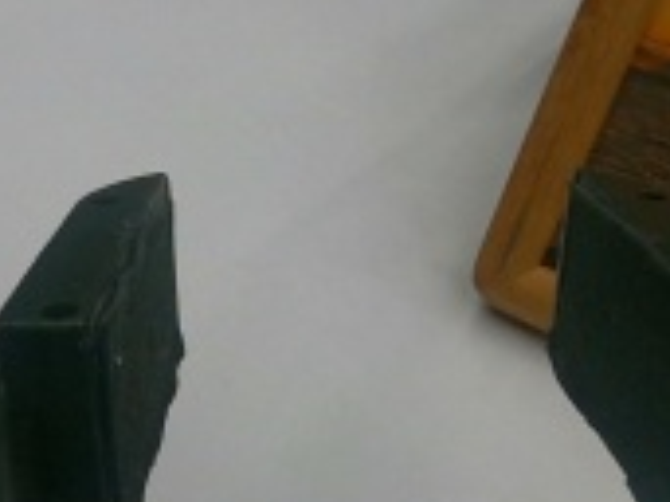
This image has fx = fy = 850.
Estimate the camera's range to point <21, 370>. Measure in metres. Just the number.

0.074

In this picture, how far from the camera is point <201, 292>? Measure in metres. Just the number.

0.216

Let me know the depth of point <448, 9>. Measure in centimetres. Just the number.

33.0

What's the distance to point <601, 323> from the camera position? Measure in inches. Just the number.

3.9

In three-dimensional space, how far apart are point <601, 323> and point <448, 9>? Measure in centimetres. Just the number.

25.3

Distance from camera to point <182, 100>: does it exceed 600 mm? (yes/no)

no

